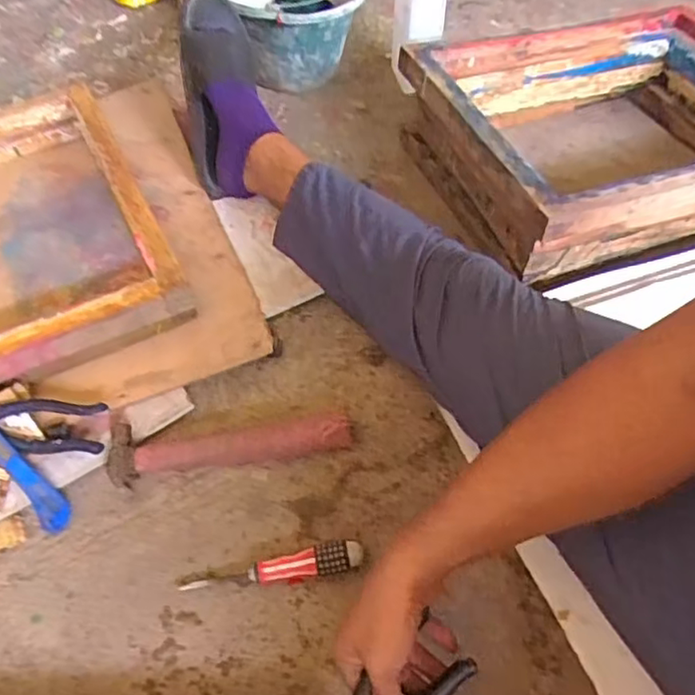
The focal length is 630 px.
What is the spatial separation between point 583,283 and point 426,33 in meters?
0.50

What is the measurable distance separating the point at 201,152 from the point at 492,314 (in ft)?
1.61

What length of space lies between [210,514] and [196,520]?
15 mm

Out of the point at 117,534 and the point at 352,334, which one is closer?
the point at 117,534

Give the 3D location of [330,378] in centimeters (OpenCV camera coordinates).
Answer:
(-2.2, 3.7, 74.9)

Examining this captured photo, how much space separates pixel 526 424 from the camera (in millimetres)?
424

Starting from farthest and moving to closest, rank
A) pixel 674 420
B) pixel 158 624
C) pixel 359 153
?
pixel 359 153, pixel 158 624, pixel 674 420

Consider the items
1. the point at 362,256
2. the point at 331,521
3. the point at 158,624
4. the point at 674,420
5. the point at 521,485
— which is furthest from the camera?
the point at 362,256

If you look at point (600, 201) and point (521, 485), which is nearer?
point (521, 485)

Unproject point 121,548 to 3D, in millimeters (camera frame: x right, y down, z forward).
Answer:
(-230, 204, 626)

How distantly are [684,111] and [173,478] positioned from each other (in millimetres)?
873

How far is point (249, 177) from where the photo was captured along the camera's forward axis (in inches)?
33.56

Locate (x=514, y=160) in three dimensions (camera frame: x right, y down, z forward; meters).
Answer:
(0.188, -0.213, 0.723)

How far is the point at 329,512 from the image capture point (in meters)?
0.65

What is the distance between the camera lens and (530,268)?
0.78m

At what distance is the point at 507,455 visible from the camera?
428 mm

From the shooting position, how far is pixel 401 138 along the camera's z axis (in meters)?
0.96

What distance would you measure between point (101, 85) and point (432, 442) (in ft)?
2.71

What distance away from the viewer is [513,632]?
0.59m

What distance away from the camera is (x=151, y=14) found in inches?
45.10

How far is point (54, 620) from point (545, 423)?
0.49m

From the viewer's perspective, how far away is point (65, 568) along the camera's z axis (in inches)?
24.15

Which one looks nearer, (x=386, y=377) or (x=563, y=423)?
(x=563, y=423)
